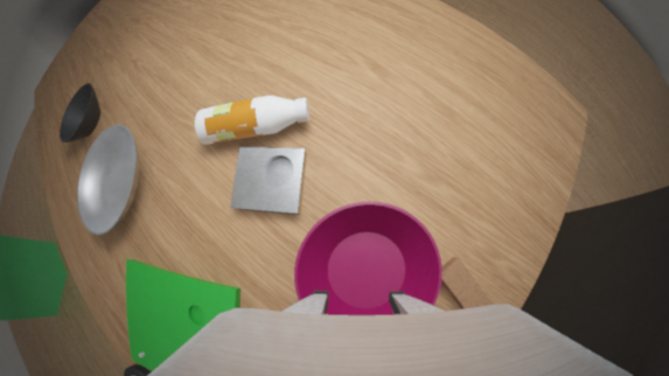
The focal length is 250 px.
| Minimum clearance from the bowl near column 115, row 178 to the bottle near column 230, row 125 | 11.6 cm |
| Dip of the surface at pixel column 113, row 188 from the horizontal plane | 0° |
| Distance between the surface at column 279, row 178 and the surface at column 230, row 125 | 9.1 cm |
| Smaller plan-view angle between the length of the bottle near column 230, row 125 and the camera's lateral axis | 5° |
